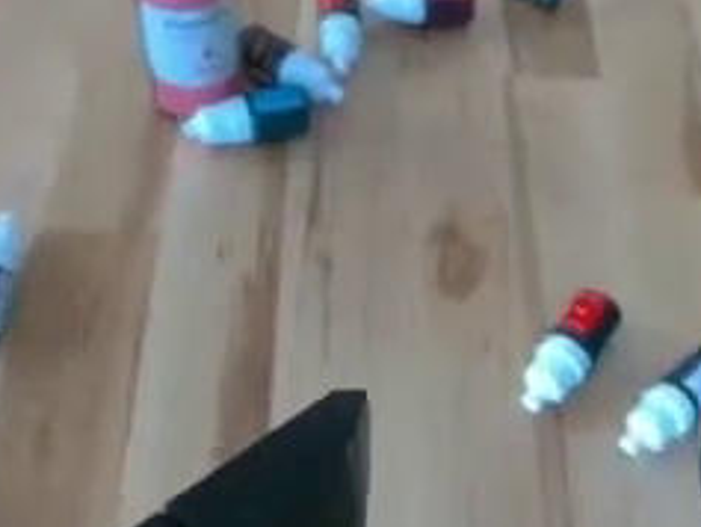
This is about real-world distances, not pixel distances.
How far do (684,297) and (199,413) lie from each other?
18.1 centimetres

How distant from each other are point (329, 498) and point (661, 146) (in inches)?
13.59

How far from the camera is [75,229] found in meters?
0.36

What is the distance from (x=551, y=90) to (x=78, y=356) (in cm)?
22.1

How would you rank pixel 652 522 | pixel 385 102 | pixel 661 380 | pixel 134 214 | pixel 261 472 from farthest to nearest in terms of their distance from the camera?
pixel 385 102
pixel 134 214
pixel 661 380
pixel 652 522
pixel 261 472

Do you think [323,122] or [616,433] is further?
[323,122]

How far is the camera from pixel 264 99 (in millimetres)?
377

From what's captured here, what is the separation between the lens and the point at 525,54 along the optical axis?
1.384ft

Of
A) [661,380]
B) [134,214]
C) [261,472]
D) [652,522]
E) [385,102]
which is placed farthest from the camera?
[385,102]

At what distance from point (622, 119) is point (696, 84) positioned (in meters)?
0.04

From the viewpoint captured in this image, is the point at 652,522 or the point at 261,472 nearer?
the point at 261,472

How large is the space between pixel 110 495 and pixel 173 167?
0.13 metres

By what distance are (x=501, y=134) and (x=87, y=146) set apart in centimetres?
16.4

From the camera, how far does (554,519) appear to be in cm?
30.1

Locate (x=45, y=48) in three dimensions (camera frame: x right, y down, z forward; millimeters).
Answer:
(-124, -89, 415)

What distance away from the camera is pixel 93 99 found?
0.40m

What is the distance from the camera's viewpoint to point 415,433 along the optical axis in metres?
0.32

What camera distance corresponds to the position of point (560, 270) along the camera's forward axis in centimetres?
35.5

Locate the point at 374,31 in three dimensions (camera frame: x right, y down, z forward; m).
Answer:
(0.012, -0.103, 0.427)

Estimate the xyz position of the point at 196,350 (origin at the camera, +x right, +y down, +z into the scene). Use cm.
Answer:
(-5.1, 3.0, 33.4)

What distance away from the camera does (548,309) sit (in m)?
0.35

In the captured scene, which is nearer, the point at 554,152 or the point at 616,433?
the point at 616,433

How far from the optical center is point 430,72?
414 mm
